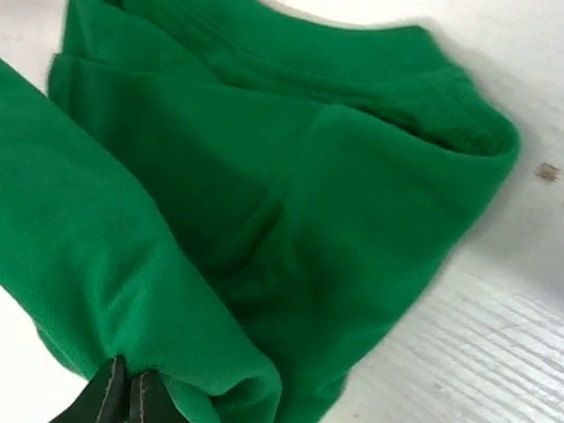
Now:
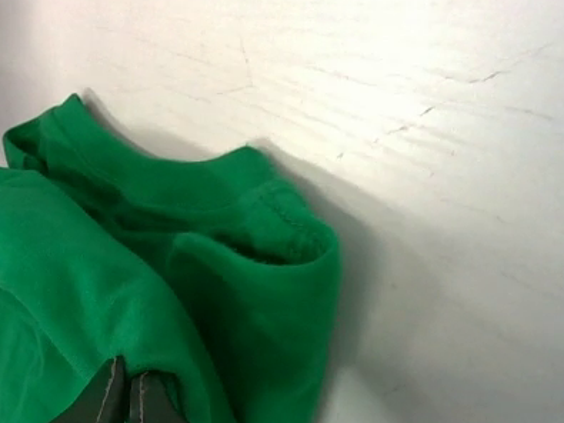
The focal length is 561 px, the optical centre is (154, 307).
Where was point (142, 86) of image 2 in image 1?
out of view
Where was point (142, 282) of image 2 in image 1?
moved
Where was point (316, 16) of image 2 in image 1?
out of view
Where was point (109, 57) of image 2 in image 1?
out of view
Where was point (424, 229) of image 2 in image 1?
out of view
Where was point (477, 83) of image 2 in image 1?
out of view
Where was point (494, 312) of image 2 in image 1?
out of view
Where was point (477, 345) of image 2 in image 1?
out of view
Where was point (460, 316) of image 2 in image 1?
out of view
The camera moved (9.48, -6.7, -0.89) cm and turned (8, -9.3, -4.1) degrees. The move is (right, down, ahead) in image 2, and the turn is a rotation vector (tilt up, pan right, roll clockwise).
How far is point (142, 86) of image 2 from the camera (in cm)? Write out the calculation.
Same point in image 1: out of view, so can't triangulate
Depth by eye ~ 23.3 cm
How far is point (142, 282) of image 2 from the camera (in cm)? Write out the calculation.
Same point in image 1: it moved, so can't triangulate
Depth by eye ~ 16.2 cm
